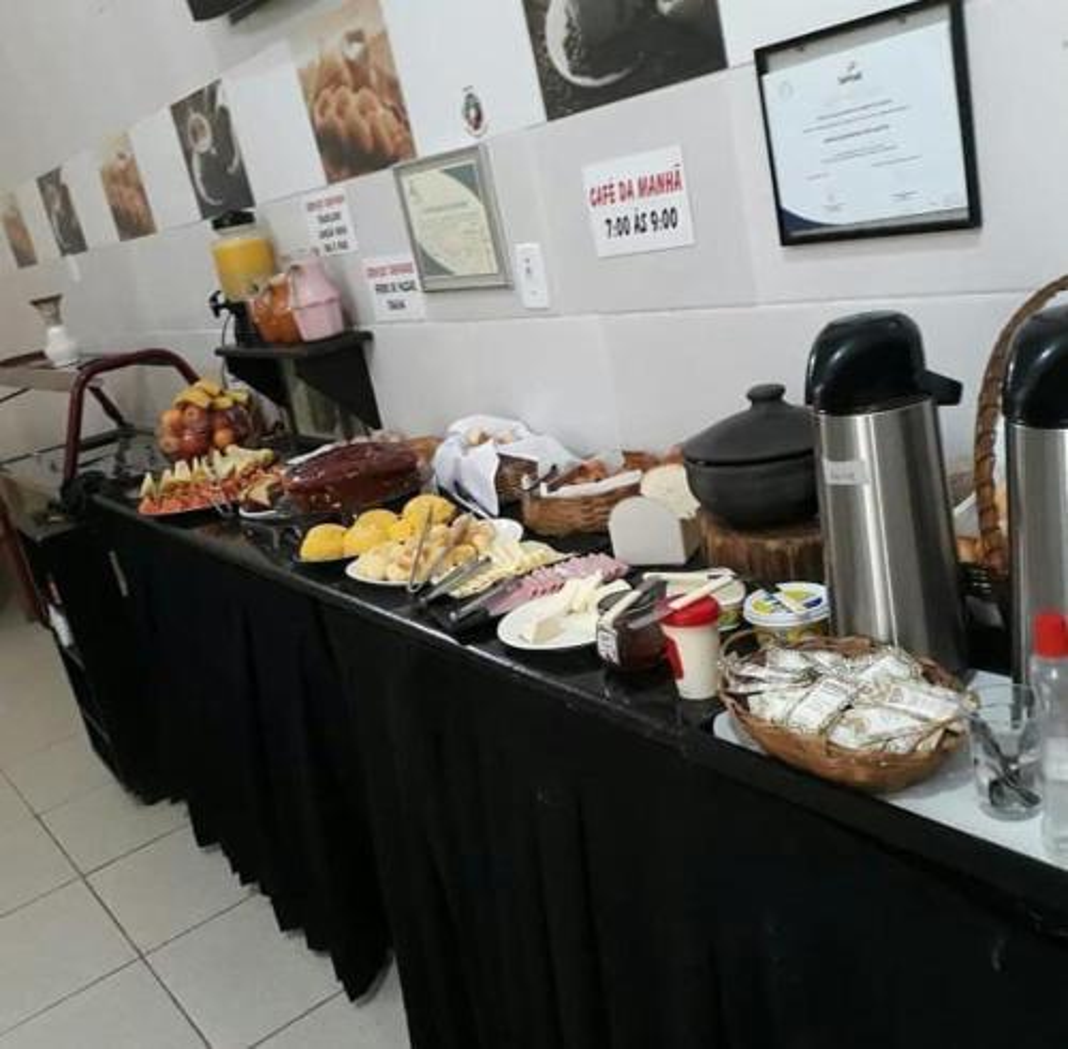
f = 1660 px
> Say which is nearer to the lens: the fruit arrangement at (206, 481) or the thermos black lid at (872, 366).
The thermos black lid is closest.
> Nearer to camera: the black cooking pot, or the wicker basket at (834, 755)?
the wicker basket
> So how far away from us is the stainless steel thermos at (885, 488) in this picture?
Somewhere near 5.8 feet.
> Report the point-to-point distance between the wicker basket at (834, 755) and the thermos black lid at (872, 366).
I'd say 1.3 feet.
> The black cooking pot at (757, 464) from the stainless steel thermos at (885, 488), distance?
My estimate is 0.8 feet.
> Is the distance from the camera to the spot at pixel (680, 3) smaller than the distance from the camera to the spot at pixel (1019, 11)?
No.
> the camera and the spot at pixel (353, 9) more than 6 feet apart?
Yes.
